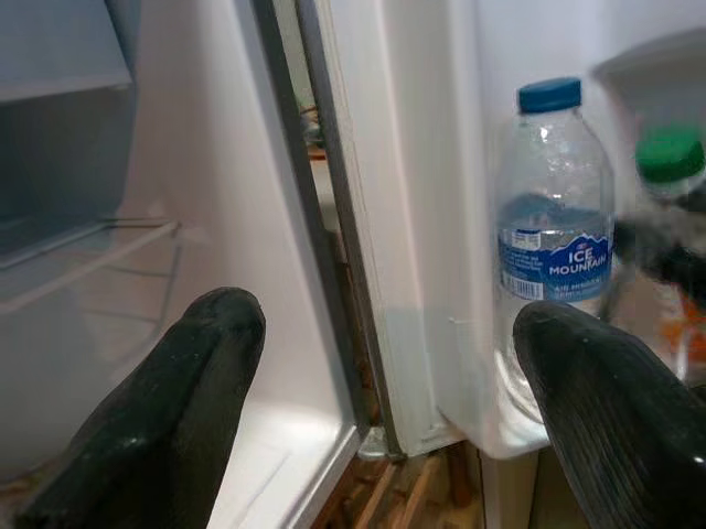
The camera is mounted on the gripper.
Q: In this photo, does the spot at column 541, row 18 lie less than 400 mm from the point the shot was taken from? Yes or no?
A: yes
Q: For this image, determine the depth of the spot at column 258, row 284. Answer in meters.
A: The spot at column 258, row 284 sits about 0.343 m away.
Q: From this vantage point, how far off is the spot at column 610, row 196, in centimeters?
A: I'd say 22.9 cm.
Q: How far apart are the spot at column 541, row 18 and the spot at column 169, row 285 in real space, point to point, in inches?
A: Somewhere around 13.5 in.
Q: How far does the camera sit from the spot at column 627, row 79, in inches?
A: Maybe 10.1 in.
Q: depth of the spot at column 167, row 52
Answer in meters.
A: It's 0.279 m away.
